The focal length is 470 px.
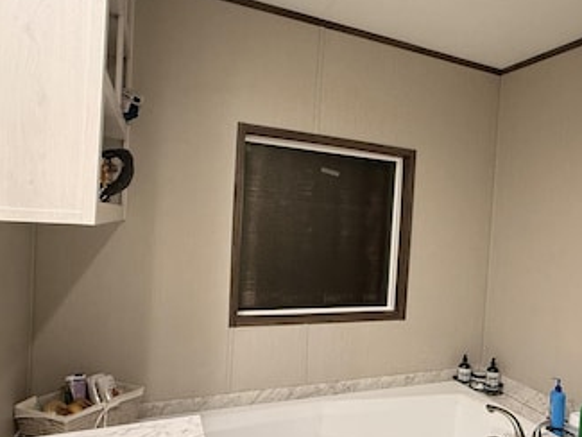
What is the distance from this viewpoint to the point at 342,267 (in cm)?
259

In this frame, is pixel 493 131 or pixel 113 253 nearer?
pixel 113 253

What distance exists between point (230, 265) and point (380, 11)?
141cm

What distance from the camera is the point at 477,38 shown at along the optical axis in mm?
2395

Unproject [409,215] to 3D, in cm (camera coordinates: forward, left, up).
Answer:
(260, -69, 1)

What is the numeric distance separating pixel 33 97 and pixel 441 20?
180 cm

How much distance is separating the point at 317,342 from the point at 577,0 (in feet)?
6.65

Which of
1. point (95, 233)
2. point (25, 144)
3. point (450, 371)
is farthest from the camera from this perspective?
point (450, 371)

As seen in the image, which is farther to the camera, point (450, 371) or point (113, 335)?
point (450, 371)

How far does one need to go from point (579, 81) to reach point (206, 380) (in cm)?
237

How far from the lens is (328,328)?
2.50m

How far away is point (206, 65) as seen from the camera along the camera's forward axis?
2.34 metres

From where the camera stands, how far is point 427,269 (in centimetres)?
263

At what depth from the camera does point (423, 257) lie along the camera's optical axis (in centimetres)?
263

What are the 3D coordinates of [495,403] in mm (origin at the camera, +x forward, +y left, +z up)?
(2295, -1091, -992)

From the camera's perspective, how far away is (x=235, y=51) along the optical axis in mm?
2368

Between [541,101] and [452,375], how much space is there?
66.3 inches

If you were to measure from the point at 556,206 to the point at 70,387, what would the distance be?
2.33 metres

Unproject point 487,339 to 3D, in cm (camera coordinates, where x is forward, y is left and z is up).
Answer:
(270, -123, -75)

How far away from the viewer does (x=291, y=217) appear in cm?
252

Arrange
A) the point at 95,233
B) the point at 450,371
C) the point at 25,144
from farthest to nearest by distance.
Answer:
the point at 450,371
the point at 95,233
the point at 25,144

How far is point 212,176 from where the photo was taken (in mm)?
2354

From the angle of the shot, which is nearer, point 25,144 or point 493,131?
point 25,144
